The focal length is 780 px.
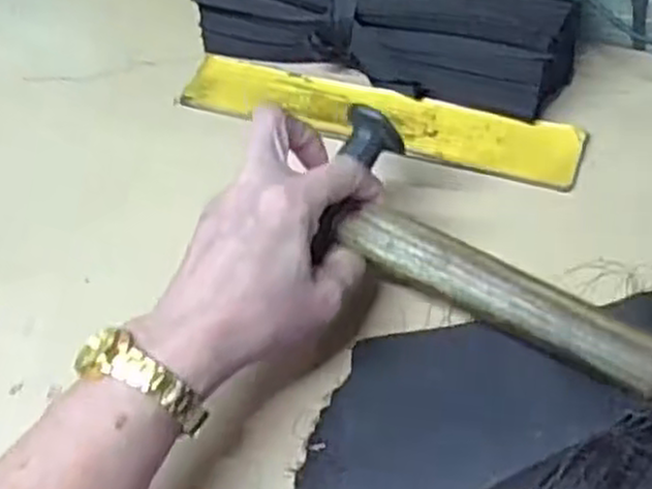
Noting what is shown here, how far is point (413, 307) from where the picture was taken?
0.43 m

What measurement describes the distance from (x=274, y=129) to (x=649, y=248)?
0.726 ft

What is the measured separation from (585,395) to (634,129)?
202 mm

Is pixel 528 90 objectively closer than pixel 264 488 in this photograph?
No

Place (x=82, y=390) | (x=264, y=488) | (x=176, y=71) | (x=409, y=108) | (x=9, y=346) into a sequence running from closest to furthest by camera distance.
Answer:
(x=82, y=390) → (x=264, y=488) → (x=9, y=346) → (x=409, y=108) → (x=176, y=71)

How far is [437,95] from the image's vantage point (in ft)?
1.67

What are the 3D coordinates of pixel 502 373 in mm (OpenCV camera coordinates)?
(86, 63, 377)

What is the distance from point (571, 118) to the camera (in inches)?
19.20

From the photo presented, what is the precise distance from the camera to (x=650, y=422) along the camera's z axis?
0.26m

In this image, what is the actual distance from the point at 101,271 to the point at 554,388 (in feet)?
0.90

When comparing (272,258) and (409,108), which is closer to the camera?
(272,258)

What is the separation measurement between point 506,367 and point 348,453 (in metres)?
0.09

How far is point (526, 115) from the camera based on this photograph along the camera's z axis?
0.47 meters

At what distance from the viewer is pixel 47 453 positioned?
32.3 centimetres

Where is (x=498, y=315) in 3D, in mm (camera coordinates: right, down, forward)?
(84, 35, 375)

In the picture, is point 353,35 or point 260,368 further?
point 353,35

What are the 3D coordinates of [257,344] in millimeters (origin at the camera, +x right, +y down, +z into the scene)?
(-30, 45, 362)

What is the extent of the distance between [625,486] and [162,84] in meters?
0.43

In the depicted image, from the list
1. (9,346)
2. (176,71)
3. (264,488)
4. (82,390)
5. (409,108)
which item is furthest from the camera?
(176,71)

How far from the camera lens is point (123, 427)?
328mm

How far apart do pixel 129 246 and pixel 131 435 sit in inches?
7.69

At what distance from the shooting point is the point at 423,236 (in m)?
0.40

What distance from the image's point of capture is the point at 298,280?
36.8 centimetres
